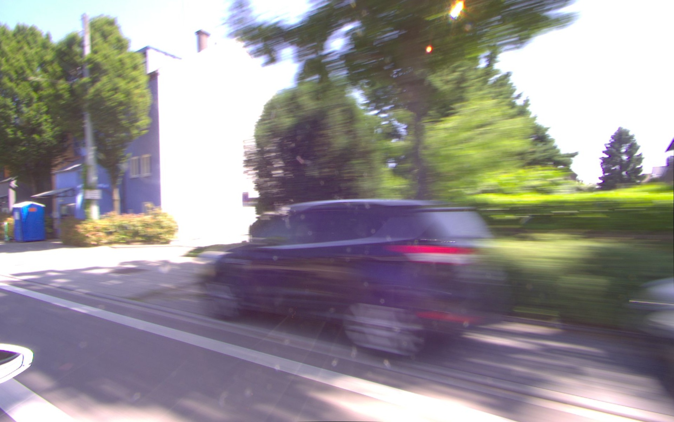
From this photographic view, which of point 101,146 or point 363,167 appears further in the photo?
point 101,146

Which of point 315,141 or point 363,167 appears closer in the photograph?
point 315,141

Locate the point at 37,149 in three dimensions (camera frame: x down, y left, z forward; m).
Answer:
(-4.08, 18.94, 21.75)

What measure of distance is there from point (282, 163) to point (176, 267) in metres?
4.62

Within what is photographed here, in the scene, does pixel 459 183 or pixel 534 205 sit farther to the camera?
pixel 459 183

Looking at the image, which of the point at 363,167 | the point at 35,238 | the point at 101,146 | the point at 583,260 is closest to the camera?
the point at 583,260

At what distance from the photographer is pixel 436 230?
3571 mm

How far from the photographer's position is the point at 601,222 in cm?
809

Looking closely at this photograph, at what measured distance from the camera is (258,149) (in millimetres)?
11843

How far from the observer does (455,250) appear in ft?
11.6

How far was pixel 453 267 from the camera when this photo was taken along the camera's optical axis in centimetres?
347

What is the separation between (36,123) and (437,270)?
2714cm

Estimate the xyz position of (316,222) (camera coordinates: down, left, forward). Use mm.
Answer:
(60, 270, 4362)

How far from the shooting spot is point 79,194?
65.3 ft

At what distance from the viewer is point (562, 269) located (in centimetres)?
518

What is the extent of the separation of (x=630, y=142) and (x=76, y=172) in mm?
90778

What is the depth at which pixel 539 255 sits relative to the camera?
549 centimetres

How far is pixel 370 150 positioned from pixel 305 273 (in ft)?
31.2

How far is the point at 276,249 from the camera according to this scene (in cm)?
463

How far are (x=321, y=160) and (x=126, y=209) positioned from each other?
54.1ft

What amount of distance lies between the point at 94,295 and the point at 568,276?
867cm

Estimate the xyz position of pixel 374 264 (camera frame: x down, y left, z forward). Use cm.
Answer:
(50, -42, 385)

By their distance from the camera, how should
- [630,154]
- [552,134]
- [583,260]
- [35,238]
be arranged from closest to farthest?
[583,260] → [35,238] → [552,134] → [630,154]
